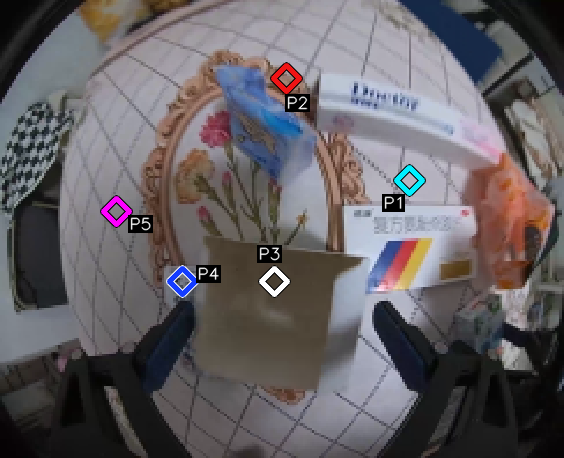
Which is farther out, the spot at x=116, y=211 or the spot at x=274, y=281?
spot at x=116, y=211
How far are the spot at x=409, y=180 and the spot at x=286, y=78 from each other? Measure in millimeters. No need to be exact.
165
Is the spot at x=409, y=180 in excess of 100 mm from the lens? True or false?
True.
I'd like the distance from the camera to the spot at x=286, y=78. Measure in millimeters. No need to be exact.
187
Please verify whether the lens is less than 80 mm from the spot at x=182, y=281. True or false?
False.
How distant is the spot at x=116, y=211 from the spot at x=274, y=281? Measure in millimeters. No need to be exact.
220
